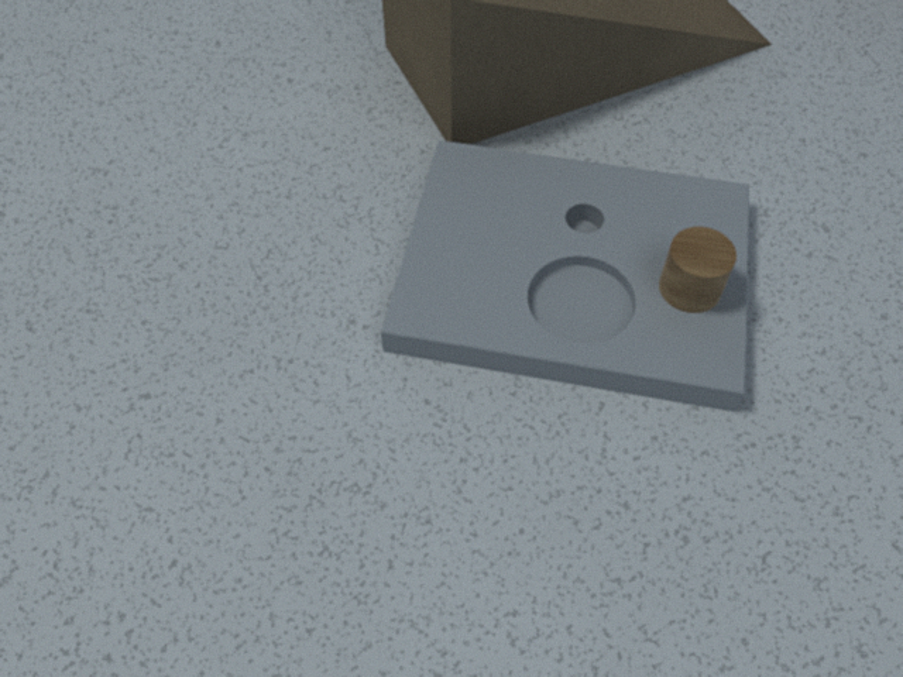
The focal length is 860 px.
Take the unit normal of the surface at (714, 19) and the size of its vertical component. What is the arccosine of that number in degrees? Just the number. 24
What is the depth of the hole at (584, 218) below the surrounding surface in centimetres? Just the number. 0.9
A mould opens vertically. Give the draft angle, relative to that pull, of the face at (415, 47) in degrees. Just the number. 0
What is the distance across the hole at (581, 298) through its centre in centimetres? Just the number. 3.6
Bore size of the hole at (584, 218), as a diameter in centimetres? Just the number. 1.4
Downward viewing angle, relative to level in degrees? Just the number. 57
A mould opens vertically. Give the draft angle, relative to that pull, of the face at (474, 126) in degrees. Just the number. 0
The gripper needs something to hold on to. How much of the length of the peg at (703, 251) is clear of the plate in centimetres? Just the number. 2.0
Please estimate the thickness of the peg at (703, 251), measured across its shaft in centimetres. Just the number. 2.1
